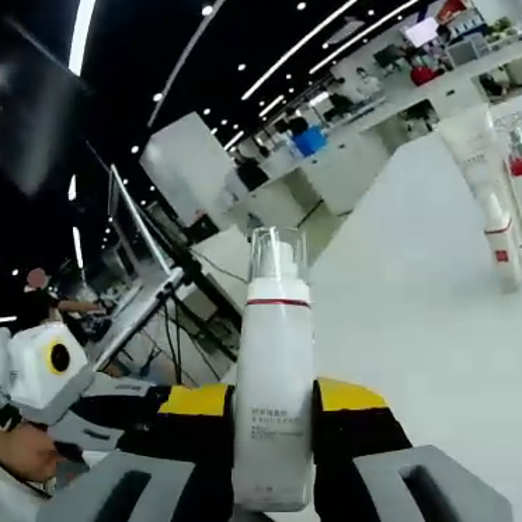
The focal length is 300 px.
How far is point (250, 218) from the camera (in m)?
4.580
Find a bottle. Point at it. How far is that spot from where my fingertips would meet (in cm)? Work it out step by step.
Where the fingertips would meet: at (296, 375), depth ≈ 12.8 cm
Bottle: at (274, 386), depth ≈ 9.6 cm
Ahead = object depth - fingertip depth = 9.6 - 12.8 = -3.2 cm
Right of the fingertips ≈ -1.0 cm
Down from the fingertips ≈ -0.9 cm
Total distance = √(ahead² + right² + down²) = √((-3.2)² + (-1.0)² + (-0.9)²) = 3.5 cm
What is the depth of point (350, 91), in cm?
522.7
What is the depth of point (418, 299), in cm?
35.1
